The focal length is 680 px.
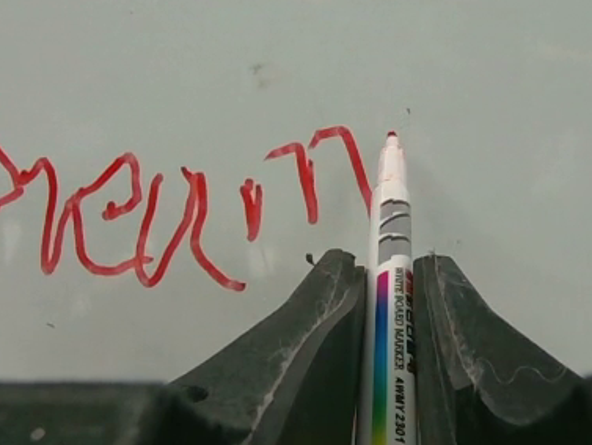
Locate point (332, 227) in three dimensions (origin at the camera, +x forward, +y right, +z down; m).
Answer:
(0.233, 0.013, 0.001)

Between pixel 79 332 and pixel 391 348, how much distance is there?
17.5 centimetres

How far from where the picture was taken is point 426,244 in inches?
8.89

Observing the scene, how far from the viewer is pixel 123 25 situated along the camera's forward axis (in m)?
0.235

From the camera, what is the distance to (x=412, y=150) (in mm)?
220

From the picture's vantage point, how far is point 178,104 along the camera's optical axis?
0.778ft

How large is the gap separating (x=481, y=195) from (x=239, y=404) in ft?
0.530

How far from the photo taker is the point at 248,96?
0.230m

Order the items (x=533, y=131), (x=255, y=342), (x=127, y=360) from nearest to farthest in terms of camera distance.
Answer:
(x=255, y=342), (x=533, y=131), (x=127, y=360)

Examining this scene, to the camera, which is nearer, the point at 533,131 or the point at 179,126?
the point at 533,131

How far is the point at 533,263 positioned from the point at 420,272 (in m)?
0.101

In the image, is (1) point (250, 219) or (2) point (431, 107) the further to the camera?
(1) point (250, 219)

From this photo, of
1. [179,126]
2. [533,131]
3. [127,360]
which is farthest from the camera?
[127,360]

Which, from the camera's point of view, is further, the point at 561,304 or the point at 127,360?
the point at 127,360

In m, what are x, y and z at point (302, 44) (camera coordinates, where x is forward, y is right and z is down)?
(0.221, 0.003, -0.058)

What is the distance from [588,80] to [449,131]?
0.046 metres

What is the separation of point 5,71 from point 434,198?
0.505ft

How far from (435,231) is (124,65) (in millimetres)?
119

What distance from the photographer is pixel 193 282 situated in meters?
0.251

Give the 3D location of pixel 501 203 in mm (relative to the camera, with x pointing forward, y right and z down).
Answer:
(216, 68, -6)

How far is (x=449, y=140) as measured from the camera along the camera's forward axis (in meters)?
0.216

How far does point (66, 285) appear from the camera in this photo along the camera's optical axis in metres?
0.264

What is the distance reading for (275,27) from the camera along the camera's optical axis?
22.2 cm
